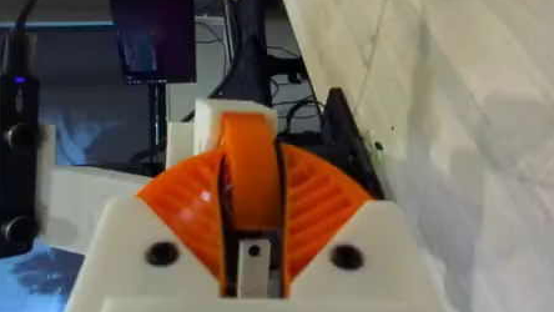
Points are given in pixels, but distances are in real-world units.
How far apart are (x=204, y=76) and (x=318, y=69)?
191.7 centimetres

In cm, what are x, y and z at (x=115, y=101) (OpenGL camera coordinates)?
(-106.6, 35.8, -293.0)

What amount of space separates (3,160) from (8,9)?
3422 millimetres

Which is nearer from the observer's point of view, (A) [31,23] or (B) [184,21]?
(B) [184,21]

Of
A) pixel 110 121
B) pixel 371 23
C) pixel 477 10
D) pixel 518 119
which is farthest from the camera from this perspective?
pixel 110 121

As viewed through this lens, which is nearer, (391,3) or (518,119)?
(518,119)

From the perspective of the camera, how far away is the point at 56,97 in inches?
113.31

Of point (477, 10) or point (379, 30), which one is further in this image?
point (379, 30)

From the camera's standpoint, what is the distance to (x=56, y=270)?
2332mm

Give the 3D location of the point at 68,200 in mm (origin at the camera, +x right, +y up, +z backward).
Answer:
(-144, -31, -306)

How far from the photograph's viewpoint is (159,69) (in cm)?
217.3

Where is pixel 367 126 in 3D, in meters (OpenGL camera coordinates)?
(0.086, 0.029, -0.447)

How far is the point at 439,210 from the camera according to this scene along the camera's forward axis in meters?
0.337

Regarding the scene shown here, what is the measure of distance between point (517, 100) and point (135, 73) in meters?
2.125

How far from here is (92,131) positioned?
2.782m

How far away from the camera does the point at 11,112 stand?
29.2 cm

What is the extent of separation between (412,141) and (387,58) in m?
0.080

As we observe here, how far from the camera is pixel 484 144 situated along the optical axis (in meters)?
0.286

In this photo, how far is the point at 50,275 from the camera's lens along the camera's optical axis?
2310mm

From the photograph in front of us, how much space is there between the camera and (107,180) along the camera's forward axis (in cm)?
30.6

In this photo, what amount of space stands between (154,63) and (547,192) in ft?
6.851

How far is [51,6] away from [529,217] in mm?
3551

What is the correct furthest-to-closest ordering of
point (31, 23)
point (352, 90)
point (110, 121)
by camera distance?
1. point (31, 23)
2. point (110, 121)
3. point (352, 90)
